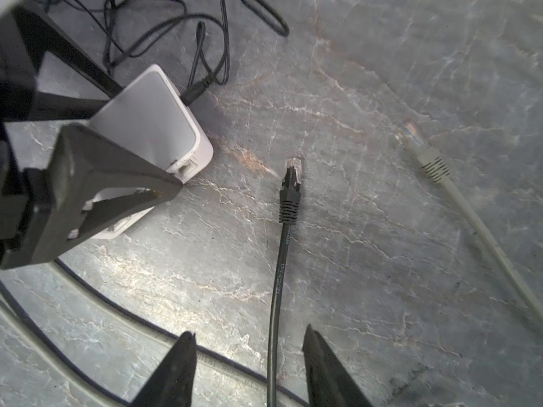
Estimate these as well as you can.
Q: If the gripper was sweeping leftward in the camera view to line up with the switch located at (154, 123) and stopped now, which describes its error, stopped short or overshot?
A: Stopped short
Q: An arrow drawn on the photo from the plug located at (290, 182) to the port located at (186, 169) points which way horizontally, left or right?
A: Left
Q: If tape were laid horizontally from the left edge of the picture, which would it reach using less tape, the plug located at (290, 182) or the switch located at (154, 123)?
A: The switch
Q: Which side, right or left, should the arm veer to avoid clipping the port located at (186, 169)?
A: Right
